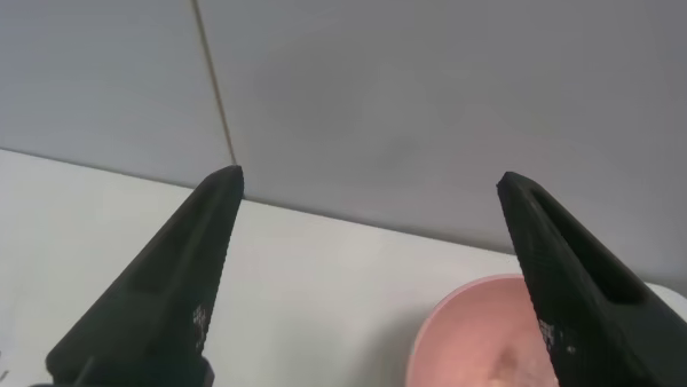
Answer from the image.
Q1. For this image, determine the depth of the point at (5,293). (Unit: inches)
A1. That's 10.6 in.

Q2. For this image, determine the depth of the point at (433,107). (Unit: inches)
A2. That's 9.0 in.

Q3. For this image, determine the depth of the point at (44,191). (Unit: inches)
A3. That's 13.0 in.

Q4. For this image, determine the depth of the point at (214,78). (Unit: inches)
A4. That's 9.6 in.

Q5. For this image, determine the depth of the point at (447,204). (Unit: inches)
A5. That's 11.5 in.

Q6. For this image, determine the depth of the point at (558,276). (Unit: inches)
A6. That's 3.5 in.

